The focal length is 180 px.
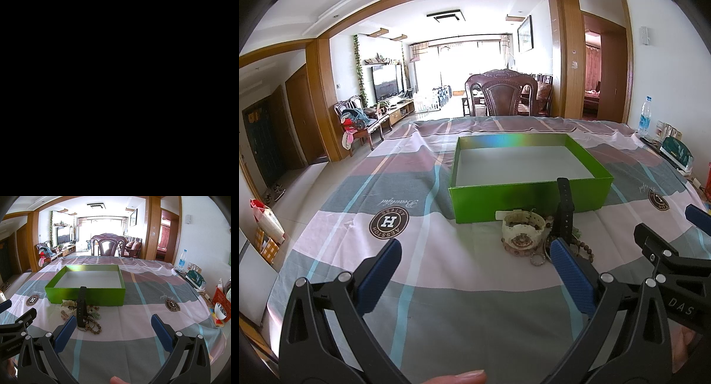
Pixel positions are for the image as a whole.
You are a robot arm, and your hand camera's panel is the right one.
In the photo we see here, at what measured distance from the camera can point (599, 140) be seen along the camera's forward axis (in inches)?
21.44

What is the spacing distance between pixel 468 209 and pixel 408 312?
0.563ft

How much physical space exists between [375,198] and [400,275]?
0.697ft

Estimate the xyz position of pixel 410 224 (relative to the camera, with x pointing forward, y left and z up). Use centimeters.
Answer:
(29.6, 11.3, -6.5)

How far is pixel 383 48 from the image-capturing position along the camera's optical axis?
315.0cm

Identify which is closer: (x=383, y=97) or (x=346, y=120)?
(x=346, y=120)

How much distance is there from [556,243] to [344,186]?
526mm

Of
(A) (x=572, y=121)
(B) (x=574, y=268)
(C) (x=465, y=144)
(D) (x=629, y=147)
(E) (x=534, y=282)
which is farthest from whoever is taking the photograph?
(A) (x=572, y=121)

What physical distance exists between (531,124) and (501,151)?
14.04 inches

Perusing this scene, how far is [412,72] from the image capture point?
15.165 feet

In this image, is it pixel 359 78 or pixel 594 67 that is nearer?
pixel 359 78

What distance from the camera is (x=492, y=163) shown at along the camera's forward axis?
43.8 centimetres

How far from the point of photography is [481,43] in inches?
168.59

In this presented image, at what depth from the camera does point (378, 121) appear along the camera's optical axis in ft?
9.375

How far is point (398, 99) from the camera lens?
4.174 m

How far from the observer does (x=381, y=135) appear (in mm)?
2984

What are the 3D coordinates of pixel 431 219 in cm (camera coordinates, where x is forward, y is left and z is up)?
(30.0, 7.6, -5.5)

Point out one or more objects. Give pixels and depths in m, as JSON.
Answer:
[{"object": "soft checked cloth tablecloth", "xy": [463, 319], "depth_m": 0.168}, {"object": "counter", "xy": [445, 284], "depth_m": 0.207}]
